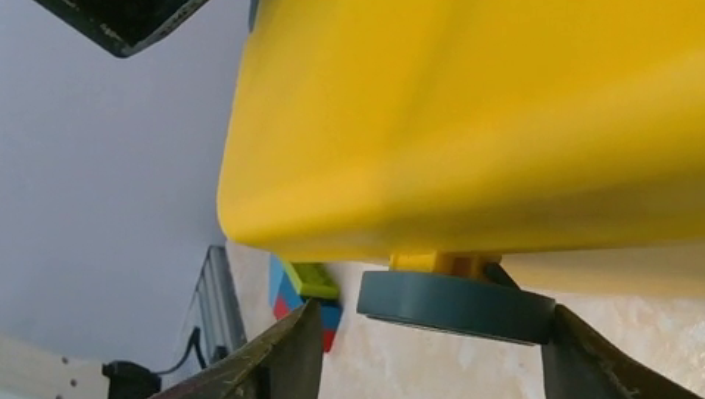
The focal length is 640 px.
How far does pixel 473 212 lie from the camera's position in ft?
0.325

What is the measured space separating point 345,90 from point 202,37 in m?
0.735

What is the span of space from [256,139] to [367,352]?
0.282 meters

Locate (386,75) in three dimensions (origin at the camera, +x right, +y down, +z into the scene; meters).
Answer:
(0.007, -0.023, 0.121)

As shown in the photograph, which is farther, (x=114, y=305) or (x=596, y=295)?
(x=114, y=305)

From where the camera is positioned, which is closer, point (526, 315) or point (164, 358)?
point (526, 315)

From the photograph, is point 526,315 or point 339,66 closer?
point 526,315

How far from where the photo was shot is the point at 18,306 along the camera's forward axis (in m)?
0.922

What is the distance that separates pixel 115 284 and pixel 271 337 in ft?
2.915

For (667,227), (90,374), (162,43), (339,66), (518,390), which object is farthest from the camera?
(162,43)

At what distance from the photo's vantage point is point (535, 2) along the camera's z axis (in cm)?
8.1

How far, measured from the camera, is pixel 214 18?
32.30 inches

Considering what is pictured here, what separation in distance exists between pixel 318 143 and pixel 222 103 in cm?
75.0

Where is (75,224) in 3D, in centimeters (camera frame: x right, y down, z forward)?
(-35.7, 3.5, 89.2)

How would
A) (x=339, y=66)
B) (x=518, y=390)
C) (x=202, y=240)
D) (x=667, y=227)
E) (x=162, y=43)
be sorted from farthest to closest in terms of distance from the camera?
(x=202, y=240), (x=162, y=43), (x=518, y=390), (x=339, y=66), (x=667, y=227)

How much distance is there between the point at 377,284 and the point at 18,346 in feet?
1.736

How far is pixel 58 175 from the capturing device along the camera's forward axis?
860 millimetres

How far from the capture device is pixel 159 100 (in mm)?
850

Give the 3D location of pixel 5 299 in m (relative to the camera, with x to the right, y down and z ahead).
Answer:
(-0.456, 0.135, 0.913)

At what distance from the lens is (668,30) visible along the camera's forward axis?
0.197ft

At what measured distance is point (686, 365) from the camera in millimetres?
209

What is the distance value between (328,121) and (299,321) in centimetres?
4.4

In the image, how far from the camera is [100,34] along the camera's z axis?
20.1 centimetres
